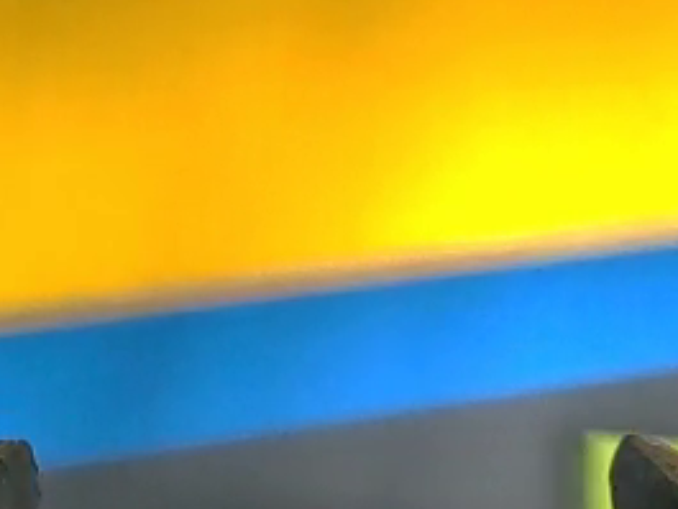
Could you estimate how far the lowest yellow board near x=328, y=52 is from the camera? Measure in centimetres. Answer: It's 22.6 cm away.
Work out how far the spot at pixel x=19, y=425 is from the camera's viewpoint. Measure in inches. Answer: That's 12.4 in.
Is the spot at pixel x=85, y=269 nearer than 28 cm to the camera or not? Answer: Yes
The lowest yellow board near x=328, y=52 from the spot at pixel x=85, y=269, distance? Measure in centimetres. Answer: About 7.3 cm, straight-line.
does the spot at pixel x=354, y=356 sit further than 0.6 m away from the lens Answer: No
